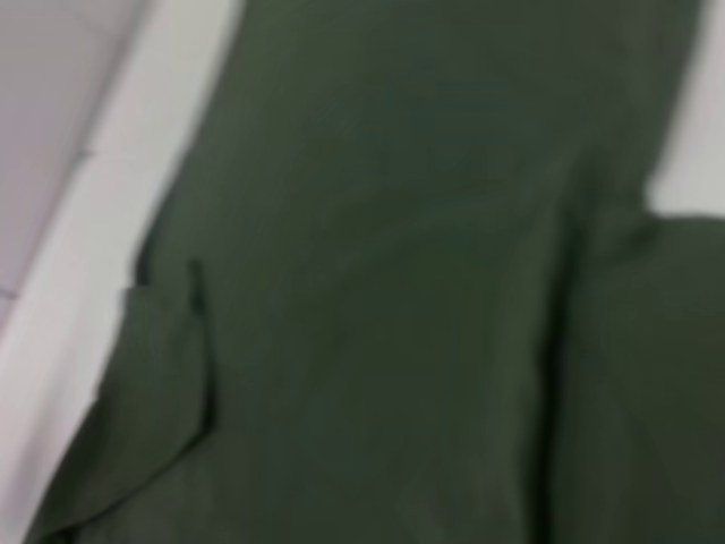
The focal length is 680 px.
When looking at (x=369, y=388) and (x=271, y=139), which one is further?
(x=271, y=139)

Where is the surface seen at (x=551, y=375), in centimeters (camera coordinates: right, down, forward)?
(8.2, 4.6, 31.2)

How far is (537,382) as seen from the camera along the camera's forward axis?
0.315 m

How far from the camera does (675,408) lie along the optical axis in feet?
0.894

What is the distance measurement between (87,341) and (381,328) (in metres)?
0.397

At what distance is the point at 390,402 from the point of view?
0.371 m

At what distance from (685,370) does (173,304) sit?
41.5 cm

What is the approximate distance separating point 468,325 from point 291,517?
150 millimetres

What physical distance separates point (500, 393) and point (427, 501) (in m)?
0.063

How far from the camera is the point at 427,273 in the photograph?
388 mm

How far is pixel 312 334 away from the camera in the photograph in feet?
1.437

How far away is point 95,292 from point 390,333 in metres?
0.429

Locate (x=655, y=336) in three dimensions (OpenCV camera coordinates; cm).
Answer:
(11.9, 2.6, 28.8)

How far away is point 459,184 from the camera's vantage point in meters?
0.399

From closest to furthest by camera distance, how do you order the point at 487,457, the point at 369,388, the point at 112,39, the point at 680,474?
the point at 680,474
the point at 487,457
the point at 369,388
the point at 112,39

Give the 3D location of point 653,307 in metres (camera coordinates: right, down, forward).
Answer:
(0.120, 0.014, 0.294)

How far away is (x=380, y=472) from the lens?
0.358 m

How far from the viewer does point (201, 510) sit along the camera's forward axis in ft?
1.469

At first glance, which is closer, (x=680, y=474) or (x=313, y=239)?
(x=680, y=474)

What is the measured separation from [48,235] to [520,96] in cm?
68.1

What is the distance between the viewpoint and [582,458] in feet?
0.949

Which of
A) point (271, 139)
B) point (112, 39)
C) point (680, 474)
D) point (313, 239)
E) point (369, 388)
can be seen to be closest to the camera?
point (680, 474)

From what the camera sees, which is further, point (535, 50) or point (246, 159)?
point (246, 159)
